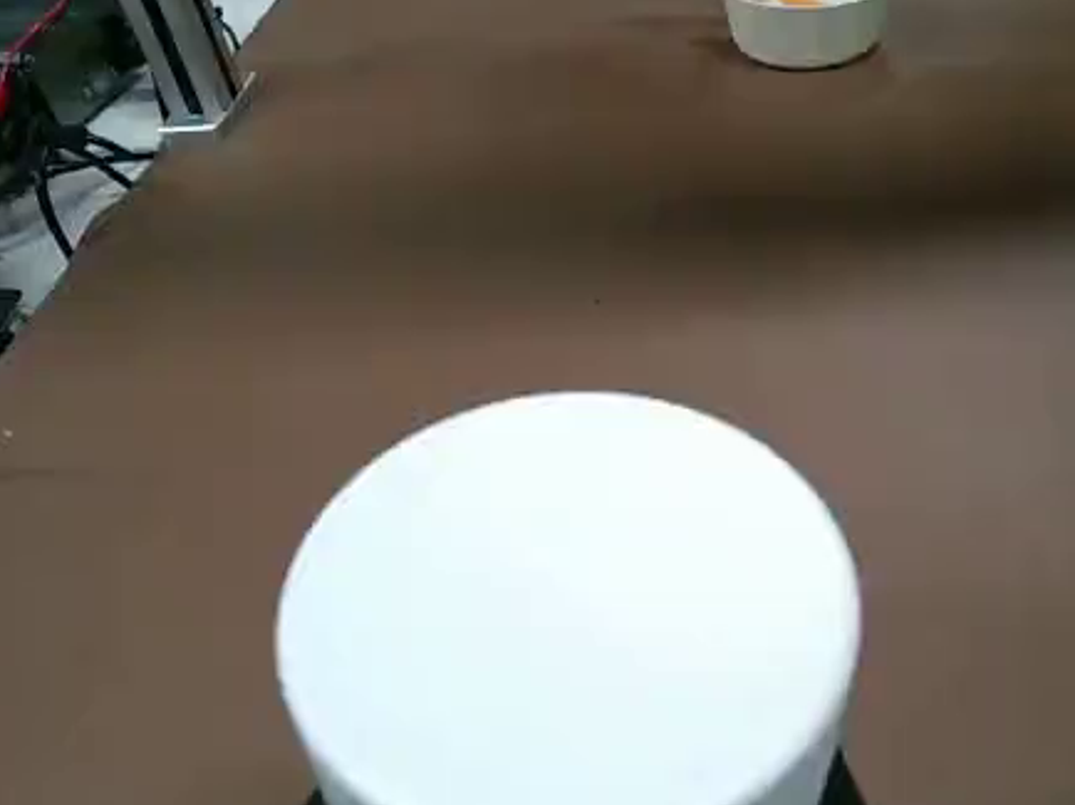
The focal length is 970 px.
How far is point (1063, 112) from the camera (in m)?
0.562
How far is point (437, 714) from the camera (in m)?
0.086
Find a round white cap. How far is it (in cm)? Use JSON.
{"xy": [568, 620], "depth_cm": 9.2}
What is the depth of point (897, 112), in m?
0.578
